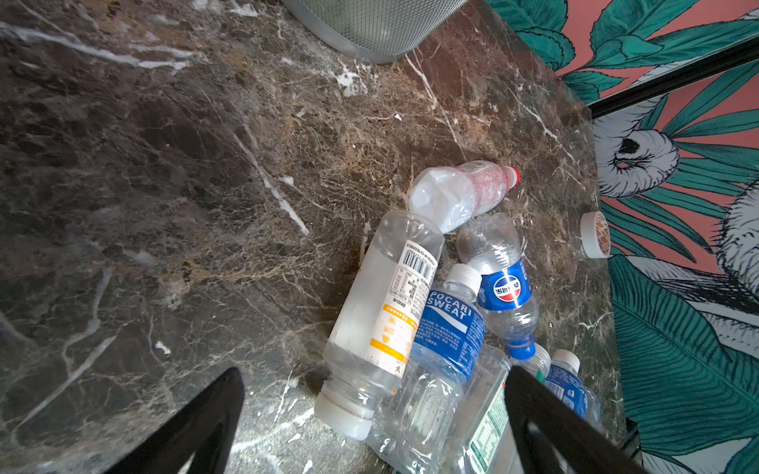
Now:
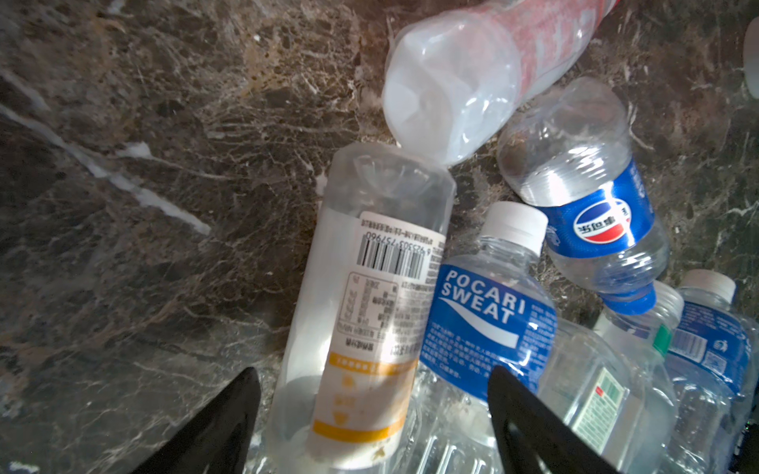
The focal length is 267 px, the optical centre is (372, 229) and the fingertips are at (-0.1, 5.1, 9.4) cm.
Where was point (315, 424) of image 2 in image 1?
[371, 341]
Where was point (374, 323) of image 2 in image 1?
[407, 294]
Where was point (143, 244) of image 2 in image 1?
[274, 229]
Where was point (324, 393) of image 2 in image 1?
[379, 324]
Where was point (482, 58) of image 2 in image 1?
[462, 189]
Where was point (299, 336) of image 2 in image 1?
[354, 301]
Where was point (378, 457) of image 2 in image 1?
[397, 371]
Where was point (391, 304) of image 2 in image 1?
[415, 287]
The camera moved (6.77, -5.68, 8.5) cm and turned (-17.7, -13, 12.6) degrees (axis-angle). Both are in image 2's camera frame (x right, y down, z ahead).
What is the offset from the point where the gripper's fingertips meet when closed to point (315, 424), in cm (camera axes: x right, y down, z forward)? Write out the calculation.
Match in image 1: (371, 341)
Lens distortion: small
Without the rotation = (371, 341) rotated by (17.7, 13, -12.6) degrees = (445, 246)
Parallax in y = 246 - 424 = -178 px
Pixels from centre = 246 - 229 = 17 px
Depth = (focal length × move down - pixels from centre × move ahead) / parallax = (267 × (-5.68) - 17 × 8.5) / (-178) = (-1516.56 - 144.5) / (-178) = -1661.06 / (-178) = 9.3 cm
Right of the camera ≈ -2.0 cm
Down from the camera ≈ 6.4 cm
Offset = (right, down, depth) - fingertips = (-2.0, 6.4, 9.3) - (-0.1, 5.1, 9.4) = (-1.9, 1.3, -0.1) cm
Between the fingers? maybe
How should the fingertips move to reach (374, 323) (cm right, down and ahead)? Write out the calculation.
Match in image 1: (407, 294)
Lens distortion: small
Without the rotation = (407, 294) rotated by (17.7, 13, -12.6) degrees = (475, 195)
Parallax in y = 195 - 323 = -128 px
Pixels from centre = 195 - 229 = -34 px
Depth = (focal length × move down - pixels from centre × move ahead) / parallax = (267 × (-5.68) - (-34) × 8.5) / (-128) = (-1516.56 - (-289)) / (-128) = -1227.56 / (-128) = 9.6 cm
Right of the camera ≈ 0.1 cm
Down from the camera ≈ 3.2 cm
Offset = (right, down, depth) - fingertips = (0.1, 3.2, 9.6) - (-0.1, 5.1, 9.4) = (0.2, -1.9, 0.2) cm
Between the fingers? maybe
